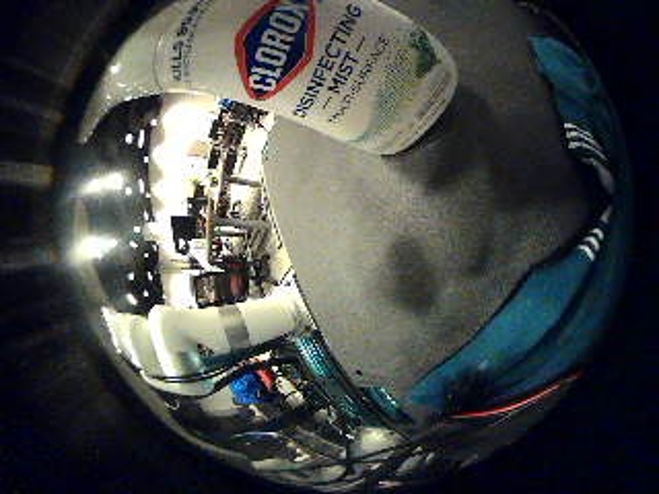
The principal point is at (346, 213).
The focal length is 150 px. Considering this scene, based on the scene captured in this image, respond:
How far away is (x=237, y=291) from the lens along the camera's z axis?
1.518 meters

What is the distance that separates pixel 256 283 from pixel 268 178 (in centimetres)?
226.6

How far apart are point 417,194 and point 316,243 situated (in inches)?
5.08

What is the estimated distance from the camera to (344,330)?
0.468 ft

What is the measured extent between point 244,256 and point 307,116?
11.030ft

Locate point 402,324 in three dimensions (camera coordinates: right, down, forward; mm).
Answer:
(45, 100, 108)

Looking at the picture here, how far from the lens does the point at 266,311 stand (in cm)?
25.3

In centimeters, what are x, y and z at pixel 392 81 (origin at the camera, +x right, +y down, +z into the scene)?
(2.3, -6.9, 6.7)

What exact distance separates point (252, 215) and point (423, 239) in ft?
9.588

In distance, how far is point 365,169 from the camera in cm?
15.2

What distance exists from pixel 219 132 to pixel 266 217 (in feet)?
13.465

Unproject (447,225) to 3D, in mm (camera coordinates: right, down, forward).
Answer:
(71, 13, 101)

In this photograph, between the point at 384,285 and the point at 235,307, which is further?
the point at 235,307

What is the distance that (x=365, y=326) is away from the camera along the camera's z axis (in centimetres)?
12.9

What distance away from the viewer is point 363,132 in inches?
4.07

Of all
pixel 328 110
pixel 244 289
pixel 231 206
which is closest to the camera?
pixel 328 110

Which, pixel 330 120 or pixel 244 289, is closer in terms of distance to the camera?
pixel 330 120

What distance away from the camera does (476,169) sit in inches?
3.55

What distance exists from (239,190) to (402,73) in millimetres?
4161

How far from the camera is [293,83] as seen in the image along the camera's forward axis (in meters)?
0.058

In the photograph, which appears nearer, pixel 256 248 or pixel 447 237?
pixel 447 237

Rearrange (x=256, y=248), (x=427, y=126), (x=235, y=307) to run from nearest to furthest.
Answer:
(x=427, y=126) → (x=235, y=307) → (x=256, y=248)

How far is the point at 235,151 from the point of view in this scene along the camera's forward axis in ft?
10.816
